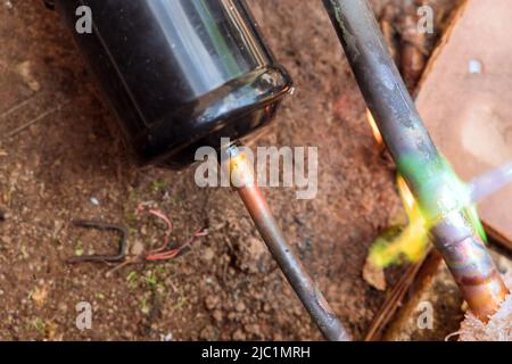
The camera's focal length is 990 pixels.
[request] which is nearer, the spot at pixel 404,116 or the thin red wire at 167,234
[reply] The spot at pixel 404,116
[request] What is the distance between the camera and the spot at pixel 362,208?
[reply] Approx. 54.3cm
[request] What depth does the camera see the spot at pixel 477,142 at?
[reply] Approx. 53.4cm
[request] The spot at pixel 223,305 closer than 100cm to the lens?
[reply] Yes
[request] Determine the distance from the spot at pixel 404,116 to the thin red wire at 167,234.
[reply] Approx. 14.9cm
